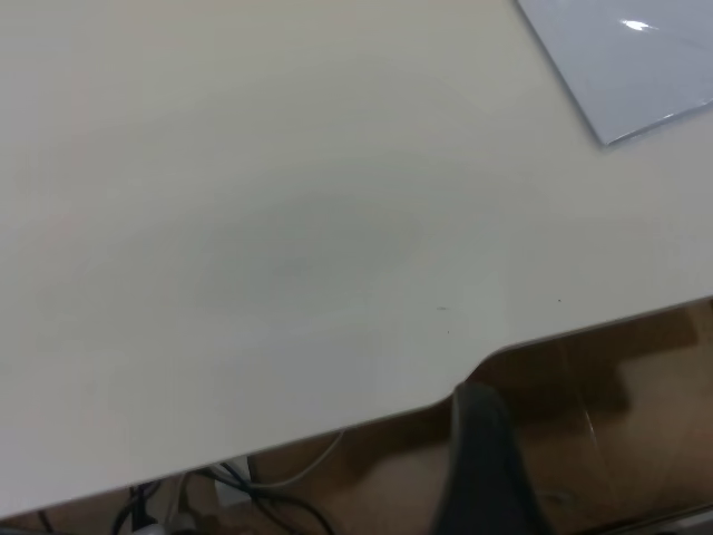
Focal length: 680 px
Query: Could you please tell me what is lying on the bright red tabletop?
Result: The tabletop is actually a pale off-white rather than bright red, and a shiny grey flat item is lying on it.
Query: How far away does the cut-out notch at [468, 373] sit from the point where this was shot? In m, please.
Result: 0.45 m
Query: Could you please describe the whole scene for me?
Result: A pale, mostly bare tabletop fills most of the view, with a shiny grey flat item at the upper right. Below the table's edge there is a brown floor with some cables at the lower left, and a blurry dark shape rises from the bottom of the photo.
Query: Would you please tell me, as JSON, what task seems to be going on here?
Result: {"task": "unclear", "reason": "nothing is visibly being held or moved"}
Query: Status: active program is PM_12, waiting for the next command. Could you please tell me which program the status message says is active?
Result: The active program is PM_12.
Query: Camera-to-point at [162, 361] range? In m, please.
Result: 0.46 m
